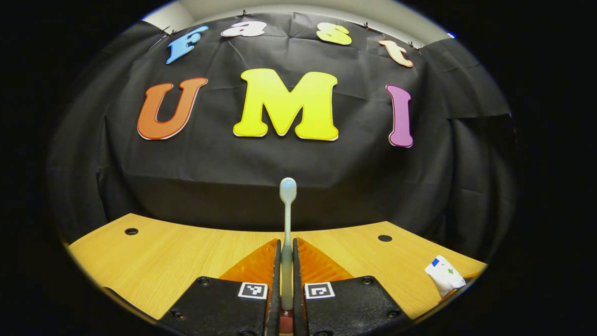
**Question:** What's nearer the camera in this picture, pixel (183, 258) or pixel (283, 142)?
**Answer:** pixel (183, 258)

**Question:** Quick one: depth of pixel (383, 107) in mm? Just the number.
**Answer:** 525

**Question:** Depth of pixel (358, 120) from the viewer in mm? Just the number.
**Answer:** 511

**Question:** Give me the range from the camera to pixel (310, 219). (in mm) Just the number.
**Answer:** 488

**Question:** Can you tell if pixel (199, 89) is more than 200mm away from the camera?
**Answer:** yes

